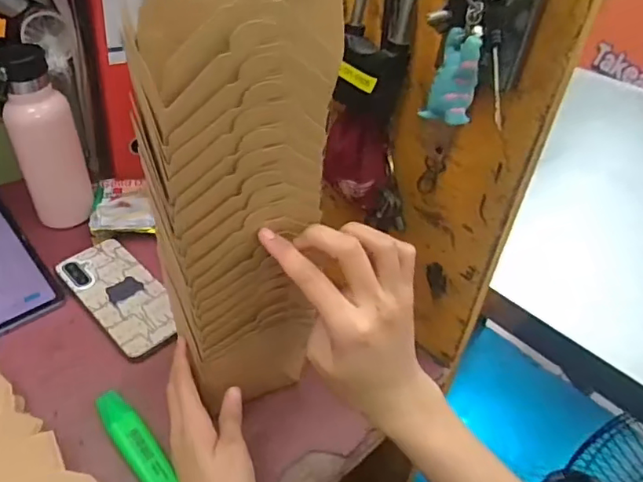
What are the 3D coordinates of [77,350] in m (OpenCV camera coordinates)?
(-0.234, 0.104, 0.503)

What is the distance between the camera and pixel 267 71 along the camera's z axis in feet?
0.89

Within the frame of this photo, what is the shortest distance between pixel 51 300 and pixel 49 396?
4.44 inches

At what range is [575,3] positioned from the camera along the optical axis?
34.4 centimetres

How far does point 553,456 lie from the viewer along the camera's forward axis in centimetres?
118.1

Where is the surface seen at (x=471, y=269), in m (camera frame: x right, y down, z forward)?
(0.121, 0.021, 0.486)

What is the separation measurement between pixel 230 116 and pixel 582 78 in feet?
3.40

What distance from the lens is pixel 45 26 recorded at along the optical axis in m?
0.56

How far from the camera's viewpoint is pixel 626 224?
117.8 centimetres

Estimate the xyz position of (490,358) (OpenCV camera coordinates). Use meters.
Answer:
(0.350, 0.244, 1.276)

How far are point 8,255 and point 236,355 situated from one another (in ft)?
1.13

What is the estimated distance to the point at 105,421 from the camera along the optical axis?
17.72 inches

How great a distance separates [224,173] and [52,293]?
0.35m

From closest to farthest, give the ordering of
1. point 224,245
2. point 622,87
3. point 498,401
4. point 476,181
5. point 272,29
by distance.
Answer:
point 272,29
point 224,245
point 476,181
point 622,87
point 498,401

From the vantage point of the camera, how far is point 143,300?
55.4cm

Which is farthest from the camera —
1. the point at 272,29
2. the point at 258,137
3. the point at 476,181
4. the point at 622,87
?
the point at 622,87

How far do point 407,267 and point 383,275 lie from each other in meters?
0.02

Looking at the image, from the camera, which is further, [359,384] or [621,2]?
[621,2]

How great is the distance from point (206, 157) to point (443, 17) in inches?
7.46

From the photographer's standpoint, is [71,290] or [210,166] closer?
[210,166]

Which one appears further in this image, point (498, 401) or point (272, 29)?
point (498, 401)

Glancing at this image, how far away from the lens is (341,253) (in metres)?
0.32

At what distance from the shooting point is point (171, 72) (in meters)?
0.26
